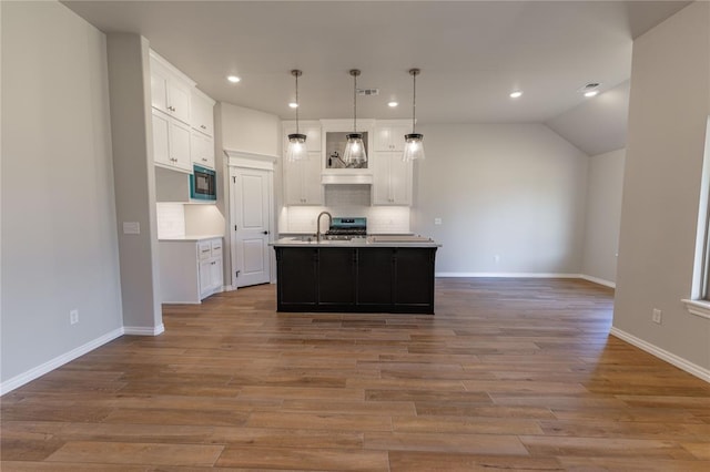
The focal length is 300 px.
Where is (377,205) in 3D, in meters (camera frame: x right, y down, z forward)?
(0.45, -0.60, 5.93)

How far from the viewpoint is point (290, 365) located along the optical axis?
2566 mm

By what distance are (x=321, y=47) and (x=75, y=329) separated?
11.7ft

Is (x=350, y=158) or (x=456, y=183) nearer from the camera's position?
(x=350, y=158)

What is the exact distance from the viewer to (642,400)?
2080 millimetres

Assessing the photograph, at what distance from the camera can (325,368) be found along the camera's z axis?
2.51 meters

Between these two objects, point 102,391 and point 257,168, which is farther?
point 257,168

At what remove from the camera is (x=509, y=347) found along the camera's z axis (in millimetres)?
2916

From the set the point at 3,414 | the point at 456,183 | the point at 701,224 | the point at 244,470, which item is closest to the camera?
the point at 244,470

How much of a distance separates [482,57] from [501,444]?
3628 millimetres

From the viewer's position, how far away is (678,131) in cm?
257

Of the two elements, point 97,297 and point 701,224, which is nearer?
point 701,224

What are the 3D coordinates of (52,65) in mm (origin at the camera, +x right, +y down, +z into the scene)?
(-2449, -1380, 2441)

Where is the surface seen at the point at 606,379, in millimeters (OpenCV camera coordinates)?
(1959, 1120, 2350)

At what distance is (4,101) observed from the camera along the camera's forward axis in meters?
2.12

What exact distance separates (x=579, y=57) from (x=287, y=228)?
5.03 m

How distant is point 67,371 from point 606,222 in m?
7.63

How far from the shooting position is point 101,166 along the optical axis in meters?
2.91

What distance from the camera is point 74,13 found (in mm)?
2617

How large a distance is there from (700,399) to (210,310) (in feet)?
15.5

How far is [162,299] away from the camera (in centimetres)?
434

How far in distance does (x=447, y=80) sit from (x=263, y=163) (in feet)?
10.7

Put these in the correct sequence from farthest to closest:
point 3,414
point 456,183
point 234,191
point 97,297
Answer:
point 456,183 → point 234,191 → point 97,297 → point 3,414
